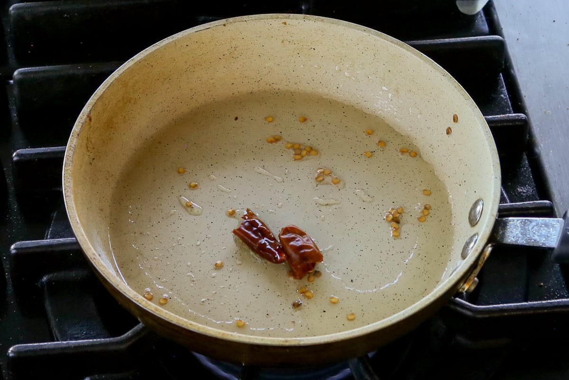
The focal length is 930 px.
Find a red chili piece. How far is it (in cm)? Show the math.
Location: (259, 238)
Edge pixels: (241, 216), (282, 262)
Size in the image = sqrt((282 - 241)**2 + (262 - 216)**2) = 62 px
Actual size ~ 3.0 cm
Distance from the camera = focal length * actual size / size in the image = 930 * 3.0 / 62 = 45.0 cm
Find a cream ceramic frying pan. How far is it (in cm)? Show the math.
Location: (234, 162)
Edge pixels: (63, 182), (497, 189)
Size in the image = sqrt((497 - 63)**2 + (189 - 182)**2) = 434 px
Actual size ~ 22.2 cm
Distance from the camera = focal length * actual size / size in the image = 930 * 22.2 / 434 = 47.6 cm
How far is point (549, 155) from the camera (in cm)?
51.2
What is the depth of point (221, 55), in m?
0.508
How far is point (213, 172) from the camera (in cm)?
49.1
